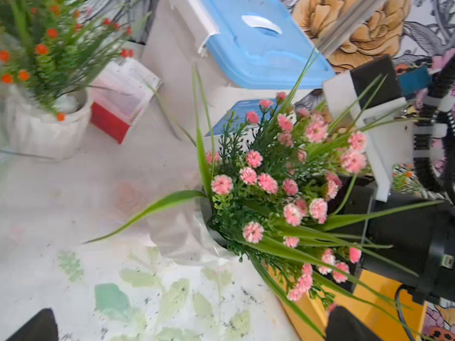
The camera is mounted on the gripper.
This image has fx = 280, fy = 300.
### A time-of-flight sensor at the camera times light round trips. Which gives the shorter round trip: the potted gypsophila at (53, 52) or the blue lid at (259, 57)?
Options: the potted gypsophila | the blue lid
the potted gypsophila

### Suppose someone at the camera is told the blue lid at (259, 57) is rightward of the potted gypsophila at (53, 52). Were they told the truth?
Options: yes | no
yes

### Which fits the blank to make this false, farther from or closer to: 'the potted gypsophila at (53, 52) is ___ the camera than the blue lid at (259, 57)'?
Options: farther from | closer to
farther from

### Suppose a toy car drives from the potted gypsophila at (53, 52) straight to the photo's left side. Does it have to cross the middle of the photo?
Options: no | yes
no

